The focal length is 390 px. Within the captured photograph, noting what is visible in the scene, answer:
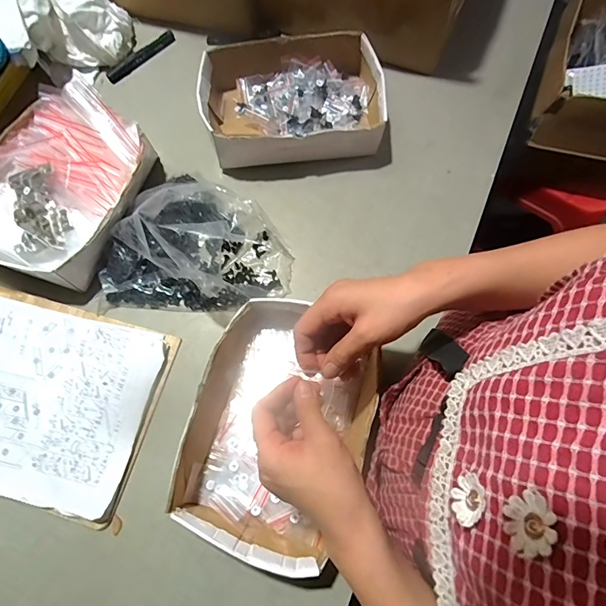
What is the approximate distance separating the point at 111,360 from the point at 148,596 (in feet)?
0.852

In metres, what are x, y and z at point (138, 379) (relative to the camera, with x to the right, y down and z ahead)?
(-0.200, 0.093, 0.477)

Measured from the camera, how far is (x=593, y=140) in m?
0.764

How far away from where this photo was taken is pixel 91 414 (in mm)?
465

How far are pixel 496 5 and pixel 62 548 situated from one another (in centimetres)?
112.6

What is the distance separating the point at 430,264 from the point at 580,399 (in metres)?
0.183

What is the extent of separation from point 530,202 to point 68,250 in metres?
1.003

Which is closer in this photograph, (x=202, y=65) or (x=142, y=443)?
(x=142, y=443)

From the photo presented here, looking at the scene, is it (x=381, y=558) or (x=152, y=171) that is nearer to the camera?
(x=381, y=558)

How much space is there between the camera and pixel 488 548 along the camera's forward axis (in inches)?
7.89

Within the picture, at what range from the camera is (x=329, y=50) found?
584mm

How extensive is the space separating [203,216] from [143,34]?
1.451 ft

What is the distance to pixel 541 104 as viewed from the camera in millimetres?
754

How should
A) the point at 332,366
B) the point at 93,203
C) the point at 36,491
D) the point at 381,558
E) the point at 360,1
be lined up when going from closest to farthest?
the point at 381,558 < the point at 332,366 < the point at 36,491 < the point at 93,203 < the point at 360,1

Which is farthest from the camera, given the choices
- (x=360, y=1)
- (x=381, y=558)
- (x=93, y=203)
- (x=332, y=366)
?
(x=360, y=1)

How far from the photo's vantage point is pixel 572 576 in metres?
0.165

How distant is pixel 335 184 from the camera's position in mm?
570

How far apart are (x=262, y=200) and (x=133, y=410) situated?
12.67 inches

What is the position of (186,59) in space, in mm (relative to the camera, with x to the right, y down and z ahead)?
(-196, -410, 659)

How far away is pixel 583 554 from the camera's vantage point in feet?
0.542

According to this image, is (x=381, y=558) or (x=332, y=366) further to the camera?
(x=332, y=366)

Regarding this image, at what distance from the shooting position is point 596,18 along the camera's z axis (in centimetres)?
85.4

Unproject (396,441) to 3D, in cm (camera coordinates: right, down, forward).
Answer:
(8.7, 12.9, 36.3)
